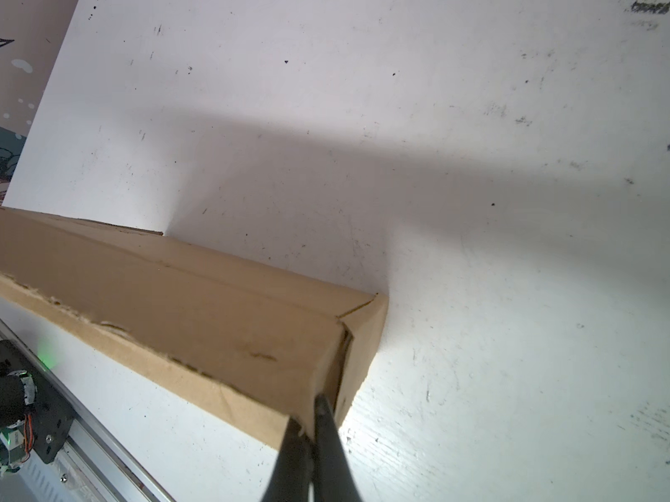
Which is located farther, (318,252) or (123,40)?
(123,40)

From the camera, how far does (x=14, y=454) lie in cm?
35.6

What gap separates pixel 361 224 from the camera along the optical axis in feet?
0.913

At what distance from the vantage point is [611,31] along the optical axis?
243 millimetres

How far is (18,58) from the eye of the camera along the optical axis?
17.85 inches

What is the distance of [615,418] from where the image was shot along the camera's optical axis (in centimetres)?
21.6

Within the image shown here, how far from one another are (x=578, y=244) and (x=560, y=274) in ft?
0.083

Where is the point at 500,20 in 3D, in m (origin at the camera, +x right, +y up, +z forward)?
(0.149, 0.196, 0.266)

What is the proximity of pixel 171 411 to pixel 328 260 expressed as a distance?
0.246m

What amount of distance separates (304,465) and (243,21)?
441mm

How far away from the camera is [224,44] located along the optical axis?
35.2cm

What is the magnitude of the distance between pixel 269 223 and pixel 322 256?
70 mm

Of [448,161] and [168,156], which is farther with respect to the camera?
[168,156]

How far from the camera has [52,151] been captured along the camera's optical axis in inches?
16.87

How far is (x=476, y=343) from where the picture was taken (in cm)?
24.3

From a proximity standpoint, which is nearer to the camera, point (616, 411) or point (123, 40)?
point (616, 411)

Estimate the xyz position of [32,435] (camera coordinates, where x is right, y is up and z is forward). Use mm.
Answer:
(-411, -235, 352)

